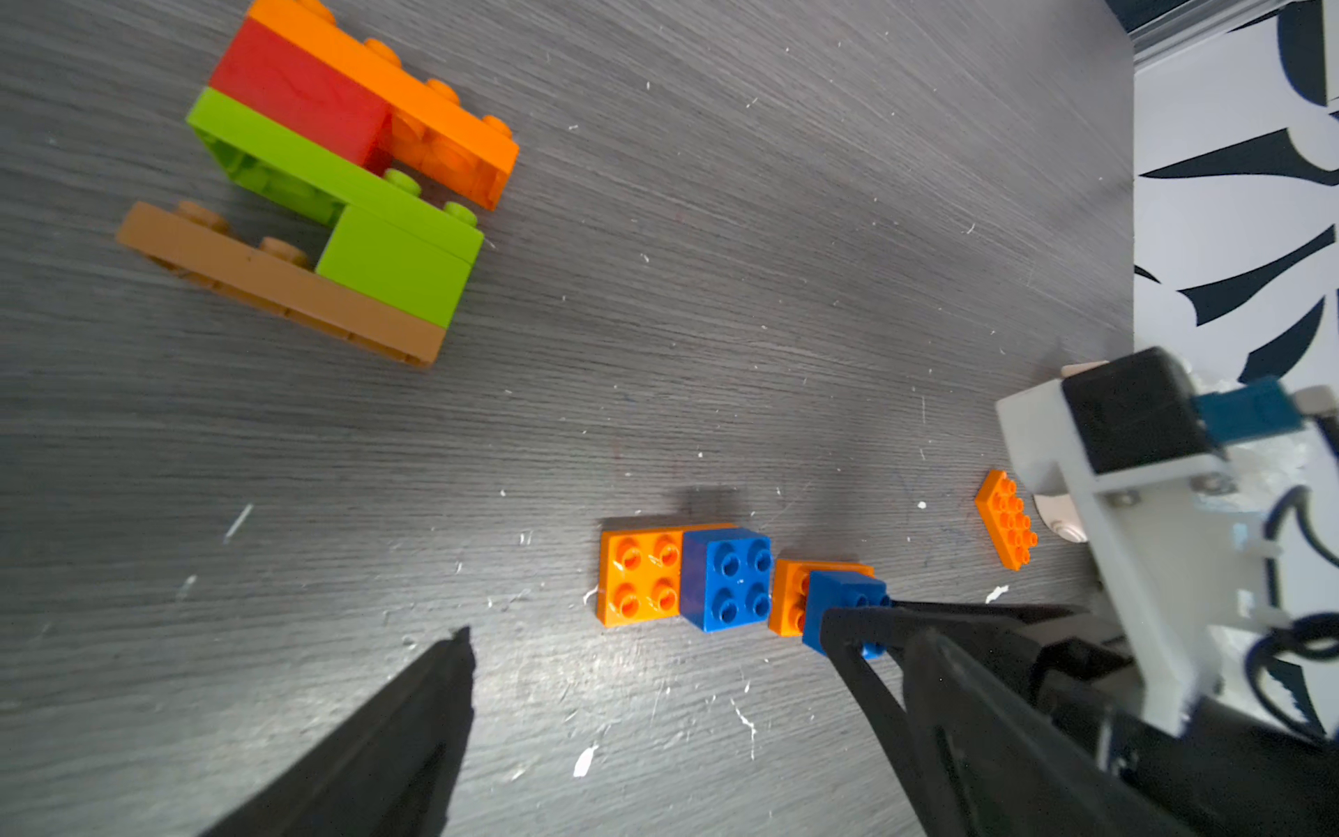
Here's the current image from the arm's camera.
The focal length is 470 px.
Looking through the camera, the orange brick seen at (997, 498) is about 33 cm away.
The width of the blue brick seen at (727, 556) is 4 cm.
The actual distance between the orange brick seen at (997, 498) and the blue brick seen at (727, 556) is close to 25 cm.
